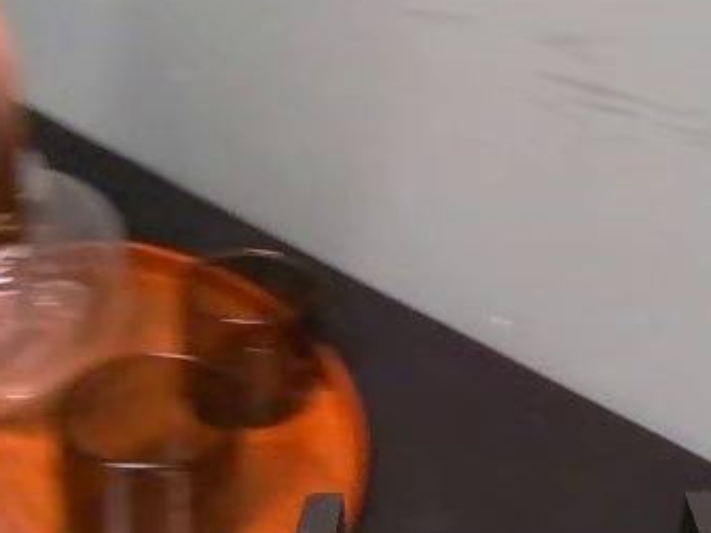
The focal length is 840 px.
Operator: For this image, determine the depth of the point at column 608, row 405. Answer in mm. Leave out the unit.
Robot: 465
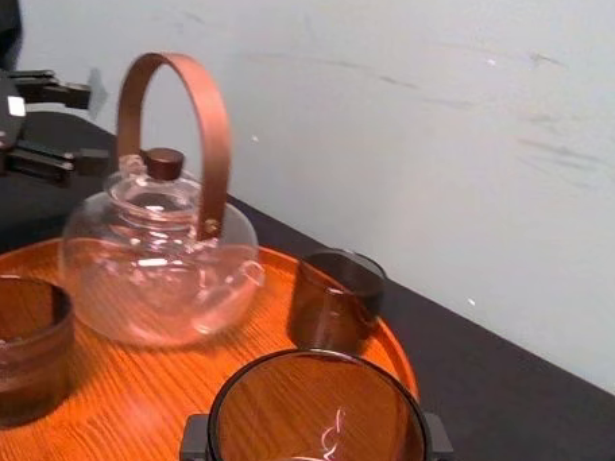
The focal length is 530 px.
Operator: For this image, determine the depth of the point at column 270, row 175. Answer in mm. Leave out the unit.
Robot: 634
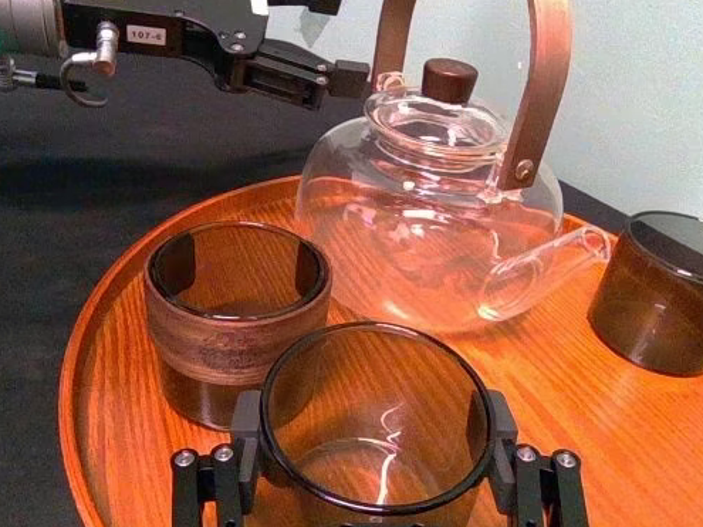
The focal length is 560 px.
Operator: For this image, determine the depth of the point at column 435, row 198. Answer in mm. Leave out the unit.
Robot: 256
